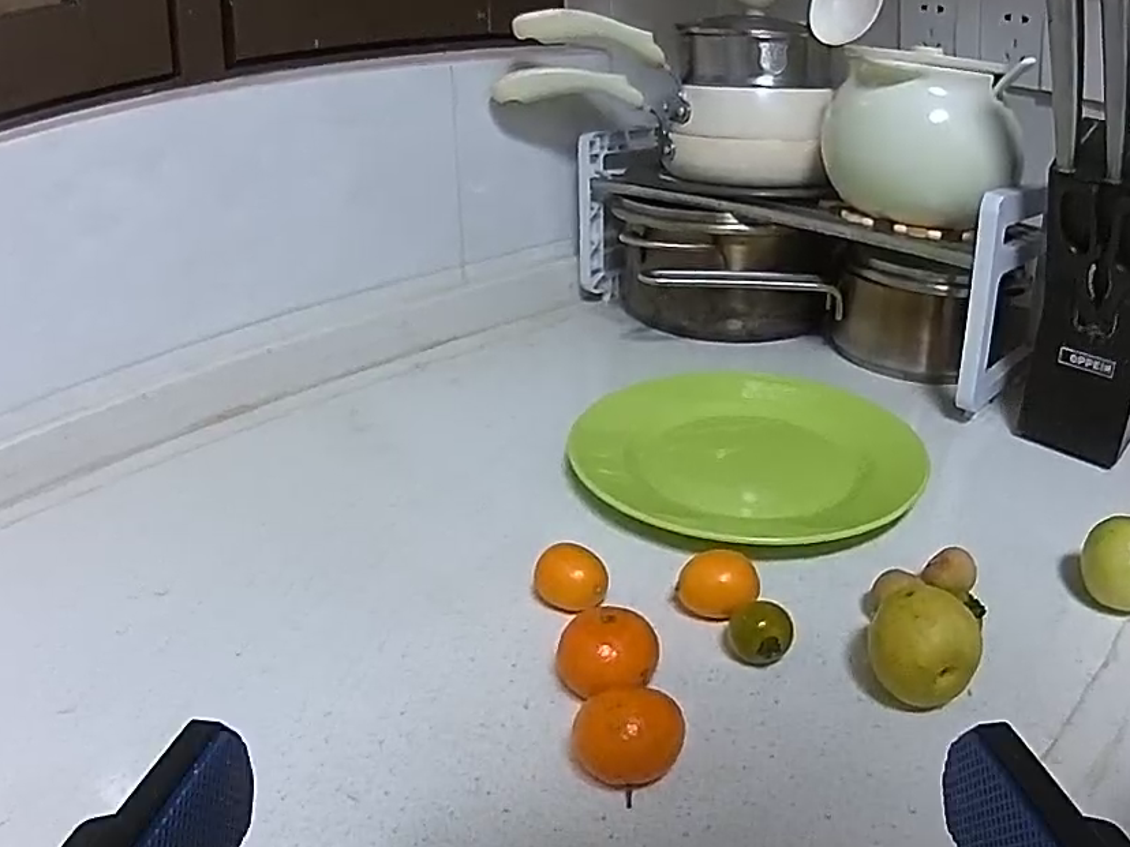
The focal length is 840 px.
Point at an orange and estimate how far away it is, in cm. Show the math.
Position in the image: (603, 649)
Edge pixels: (556, 660), (656, 637)
Size in the image = √((656 − 556)² + (660 − 637)²) = 103 px
Actual size ≈ 4.2 cm
Distance = focal length × actual size / size in the image = 840 × 4.2 / 103 = 34.3 cm
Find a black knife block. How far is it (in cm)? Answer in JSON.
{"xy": [1103, 268], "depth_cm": 46.6}
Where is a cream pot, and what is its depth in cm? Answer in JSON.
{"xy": [921, 127], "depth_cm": 51.1}
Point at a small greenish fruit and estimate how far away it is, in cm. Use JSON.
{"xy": [1126, 557], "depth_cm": 36.3}
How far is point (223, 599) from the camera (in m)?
0.412
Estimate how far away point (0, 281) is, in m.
0.461
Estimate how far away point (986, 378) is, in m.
0.583
